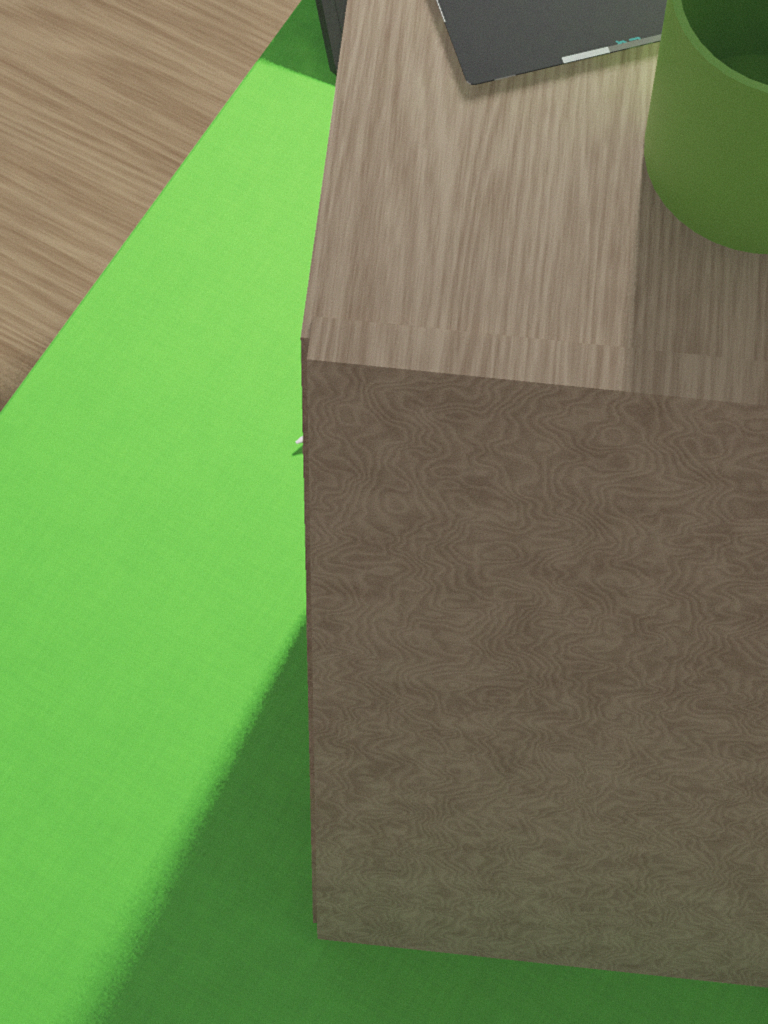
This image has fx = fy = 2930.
Query: Judging from the image, how far is the spot at <450, 831> from the spot at <24, 441> (meters)?
Result: ~0.4 metres
Query: how far away is the spot at <405, 241> from the camera in this shot
Use meters.
Result: The depth is 1.1 metres.
Query: Is the spot at <298, 196> in excess of 0.9 metres from the lens? Write 1 for yes and 0 for no.
Result: 1
Query: Compare the depth of the spot at <303, 271> and the spot at <700, 739>; which is closer to the camera?
Result: The spot at <700, 739>, it seems.
